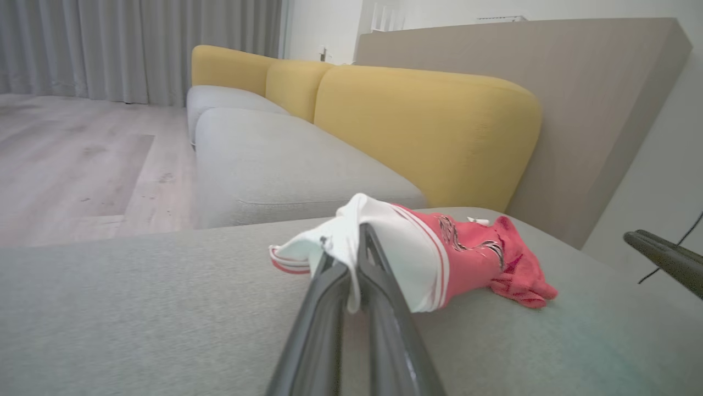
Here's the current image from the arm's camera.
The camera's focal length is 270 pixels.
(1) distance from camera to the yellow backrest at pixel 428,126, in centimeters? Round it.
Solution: Roughly 83 cm.
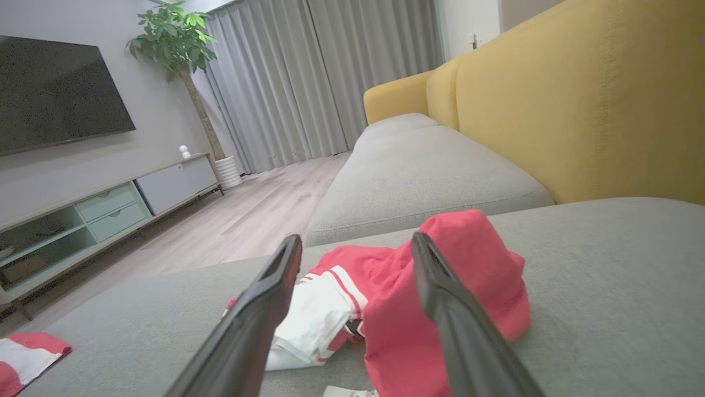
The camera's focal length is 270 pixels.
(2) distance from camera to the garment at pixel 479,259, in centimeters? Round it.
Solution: Roughly 19 cm.
